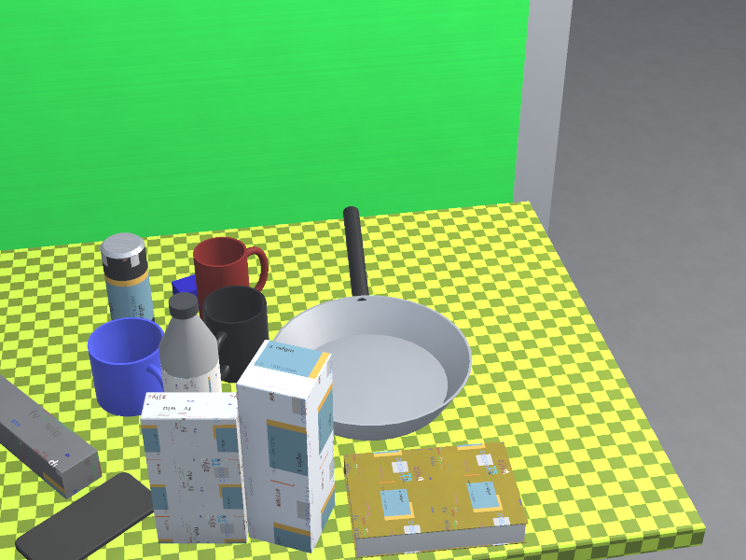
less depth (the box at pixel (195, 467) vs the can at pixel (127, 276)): the box
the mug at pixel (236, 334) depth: 1.37 m
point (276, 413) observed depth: 1.10 m
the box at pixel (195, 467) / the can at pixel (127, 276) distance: 0.35 m
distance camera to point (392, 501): 1.22 m
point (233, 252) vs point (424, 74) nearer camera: point (233, 252)
